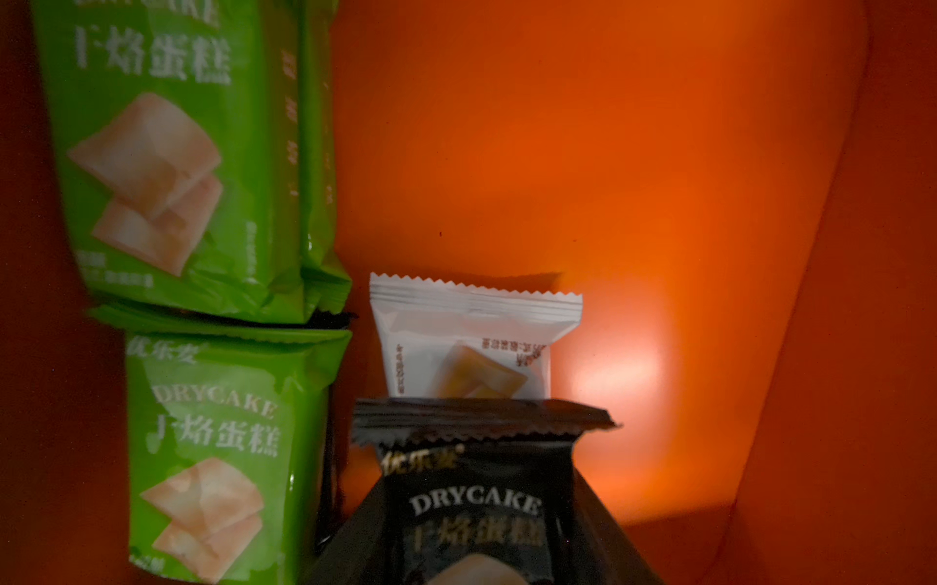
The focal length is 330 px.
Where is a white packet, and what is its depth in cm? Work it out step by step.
Position in the image: (471, 345)
Edges: (379, 334), (549, 349)
Size in pixels = √((549 − 379)² + (349 − 334)²) = 171 px
Actual size ≈ 4.7 cm
Depth = focal length × actual size / size in pixels = 330 × 4.7 / 171 = 9.1 cm
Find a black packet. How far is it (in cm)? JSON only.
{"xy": [477, 537], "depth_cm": 6.6}
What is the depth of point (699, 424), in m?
0.105
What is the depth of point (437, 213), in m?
0.094
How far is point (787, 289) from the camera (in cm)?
9.5
